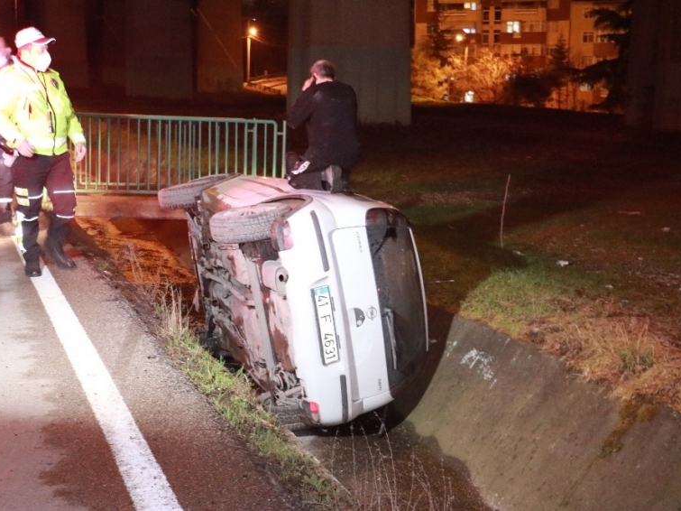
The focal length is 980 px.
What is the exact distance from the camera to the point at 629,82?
95.6 feet

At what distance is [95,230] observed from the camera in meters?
11.2

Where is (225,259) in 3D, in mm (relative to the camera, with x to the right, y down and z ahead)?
(-760, 27, 6493)

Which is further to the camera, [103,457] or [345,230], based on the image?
[345,230]

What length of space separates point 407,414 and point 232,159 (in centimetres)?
831

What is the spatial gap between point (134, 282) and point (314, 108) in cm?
238

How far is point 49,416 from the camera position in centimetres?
501

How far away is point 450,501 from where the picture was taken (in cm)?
629

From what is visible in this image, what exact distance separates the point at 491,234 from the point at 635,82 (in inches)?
771

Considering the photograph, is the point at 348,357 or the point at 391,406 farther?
the point at 391,406

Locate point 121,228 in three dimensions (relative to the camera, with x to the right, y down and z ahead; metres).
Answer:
(-2.85, -0.35, 12.74)

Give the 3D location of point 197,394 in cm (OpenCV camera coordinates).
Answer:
(-79, 77, 542)

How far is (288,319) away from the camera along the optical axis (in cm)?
540

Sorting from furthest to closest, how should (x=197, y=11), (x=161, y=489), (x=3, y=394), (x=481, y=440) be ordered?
(x=197, y=11)
(x=481, y=440)
(x=3, y=394)
(x=161, y=489)

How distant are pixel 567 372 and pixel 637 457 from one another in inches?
39.4

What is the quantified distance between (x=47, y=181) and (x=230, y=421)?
3.50 meters

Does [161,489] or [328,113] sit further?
[328,113]

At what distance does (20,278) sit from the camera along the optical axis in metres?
7.81

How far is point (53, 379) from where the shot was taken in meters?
5.54

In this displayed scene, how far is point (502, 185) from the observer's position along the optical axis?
1496cm

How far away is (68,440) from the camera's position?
4711mm

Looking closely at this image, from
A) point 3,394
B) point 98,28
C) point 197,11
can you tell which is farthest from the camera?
point 98,28

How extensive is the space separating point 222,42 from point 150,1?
11.8 meters
